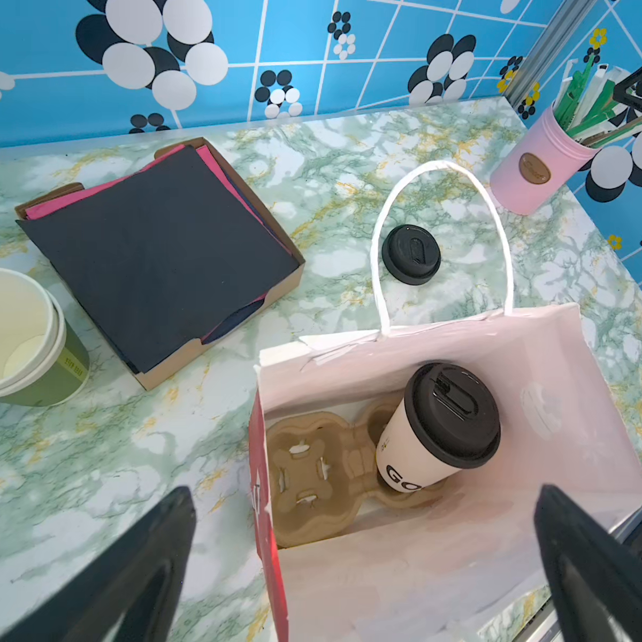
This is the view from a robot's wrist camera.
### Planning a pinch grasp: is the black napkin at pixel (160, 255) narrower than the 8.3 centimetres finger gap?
No.

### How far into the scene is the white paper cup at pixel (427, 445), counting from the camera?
25.9 centimetres.

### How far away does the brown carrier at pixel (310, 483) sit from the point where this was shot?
33.5 centimetres.

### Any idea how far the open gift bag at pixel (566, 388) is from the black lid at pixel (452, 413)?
9.0 centimetres.

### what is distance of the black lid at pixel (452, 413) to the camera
26.5 centimetres.

